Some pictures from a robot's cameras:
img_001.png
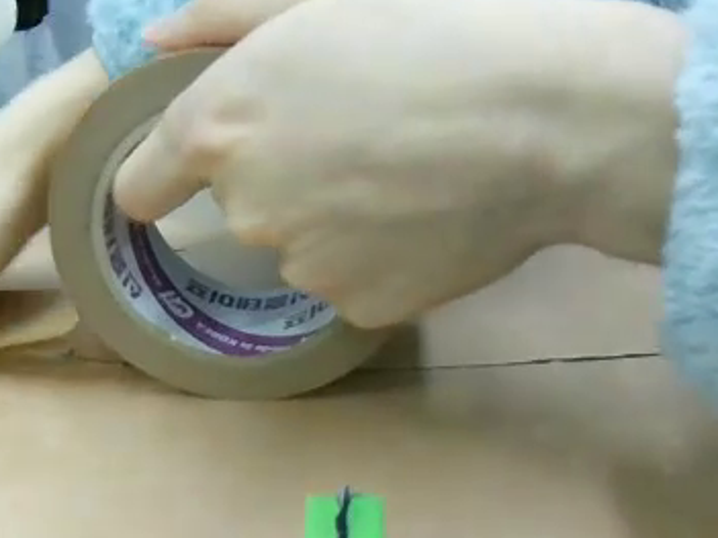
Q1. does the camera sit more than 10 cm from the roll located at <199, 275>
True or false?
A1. True

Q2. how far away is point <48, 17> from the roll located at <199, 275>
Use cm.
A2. 372.5 cm

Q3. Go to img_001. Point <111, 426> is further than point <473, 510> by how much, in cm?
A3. 3.5 cm

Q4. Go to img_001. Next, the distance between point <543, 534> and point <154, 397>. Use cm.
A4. 12.7 cm

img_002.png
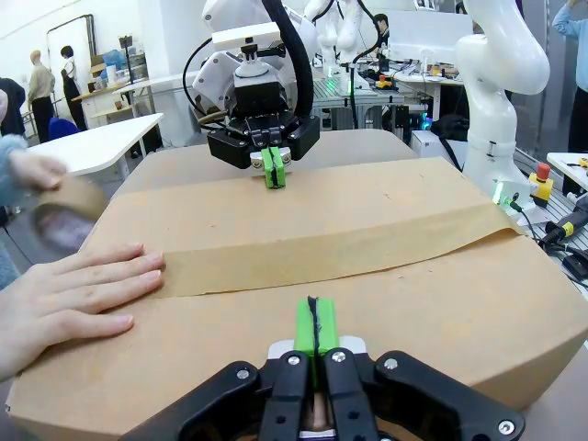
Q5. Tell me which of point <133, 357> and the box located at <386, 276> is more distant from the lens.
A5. The box located at <386, 276>

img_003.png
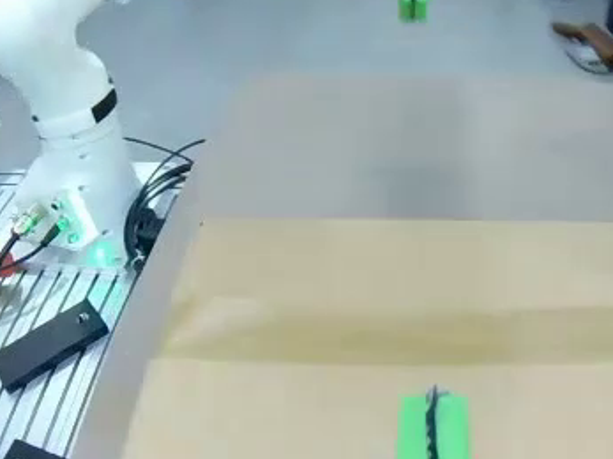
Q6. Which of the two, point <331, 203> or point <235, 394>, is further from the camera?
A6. Point <331, 203>

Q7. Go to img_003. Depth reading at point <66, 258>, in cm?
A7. 83.4 cm

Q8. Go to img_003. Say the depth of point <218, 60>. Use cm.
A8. 291.0 cm

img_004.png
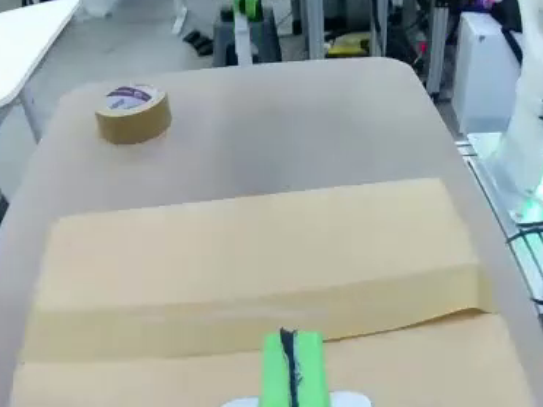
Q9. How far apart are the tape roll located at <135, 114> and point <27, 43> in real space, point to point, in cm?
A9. 61.6 cm

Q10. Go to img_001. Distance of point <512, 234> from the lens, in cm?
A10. 16.6 cm

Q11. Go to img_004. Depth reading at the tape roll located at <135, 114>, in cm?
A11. 69.9 cm

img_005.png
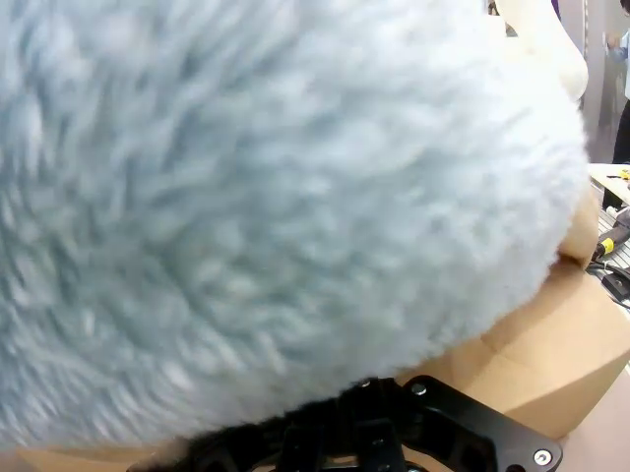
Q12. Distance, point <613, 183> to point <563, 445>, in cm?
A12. 87.0 cm

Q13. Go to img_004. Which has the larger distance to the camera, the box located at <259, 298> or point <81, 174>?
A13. Point <81, 174>

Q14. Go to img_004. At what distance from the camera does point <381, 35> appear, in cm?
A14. 214.6 cm

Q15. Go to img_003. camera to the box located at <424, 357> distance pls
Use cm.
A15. 38.2 cm

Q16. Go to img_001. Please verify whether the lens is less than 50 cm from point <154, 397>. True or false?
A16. True

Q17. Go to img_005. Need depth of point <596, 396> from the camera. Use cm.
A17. 15.9 cm

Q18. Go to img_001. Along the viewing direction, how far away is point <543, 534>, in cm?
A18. 16.5 cm

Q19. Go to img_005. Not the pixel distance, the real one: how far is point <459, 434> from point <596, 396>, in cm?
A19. 17.5 cm

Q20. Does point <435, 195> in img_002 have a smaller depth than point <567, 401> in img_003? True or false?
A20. True

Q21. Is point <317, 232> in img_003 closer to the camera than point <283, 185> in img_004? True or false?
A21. True

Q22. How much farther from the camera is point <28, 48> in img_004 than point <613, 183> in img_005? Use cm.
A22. 37.8 cm

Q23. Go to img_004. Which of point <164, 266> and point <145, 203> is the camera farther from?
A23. Point <145, 203>

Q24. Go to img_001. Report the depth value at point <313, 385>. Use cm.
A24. 21.9 cm

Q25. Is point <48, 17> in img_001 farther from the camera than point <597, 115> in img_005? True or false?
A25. True

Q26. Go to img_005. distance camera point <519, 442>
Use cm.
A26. 6.4 cm

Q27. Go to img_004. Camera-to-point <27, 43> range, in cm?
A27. 110.7 cm

